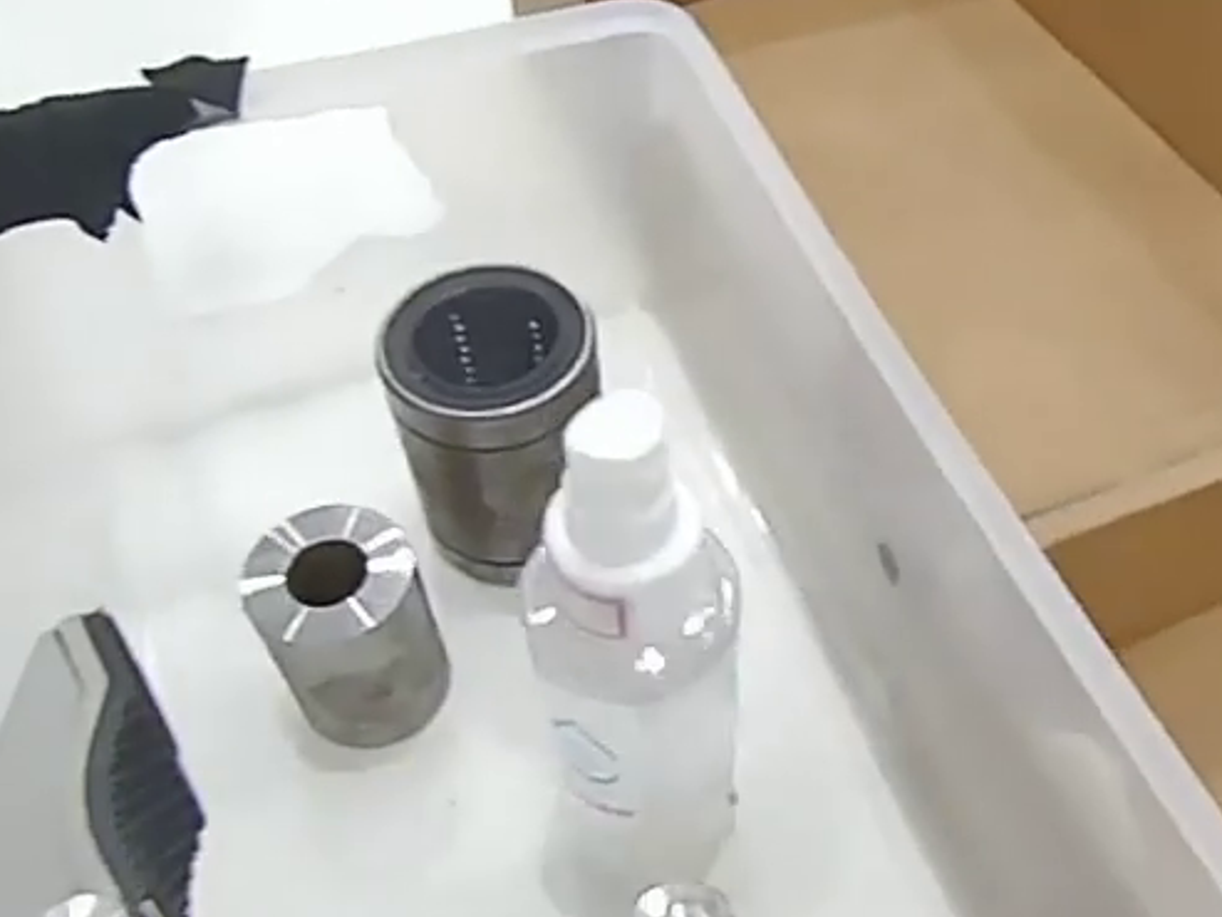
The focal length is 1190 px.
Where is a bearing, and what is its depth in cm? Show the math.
Position in the image: (499, 444)
Edges: (426, 509), (528, 270)
Apparent size = √((528 − 426)² + (509 − 270)²) = 260 px
Real size ≈ 6.3 cm
Distance = focal length × real size ÷ apparent size = 1190 × 6.3 ÷ 260 = 28.8 cm
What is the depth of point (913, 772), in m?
0.28
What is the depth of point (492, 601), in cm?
32.0
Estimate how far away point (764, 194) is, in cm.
27.3
